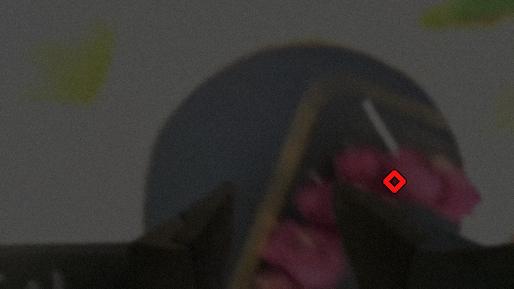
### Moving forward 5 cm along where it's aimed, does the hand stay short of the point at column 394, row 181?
yes

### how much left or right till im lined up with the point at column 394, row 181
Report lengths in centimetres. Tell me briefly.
Looks like 10.7 cm right.

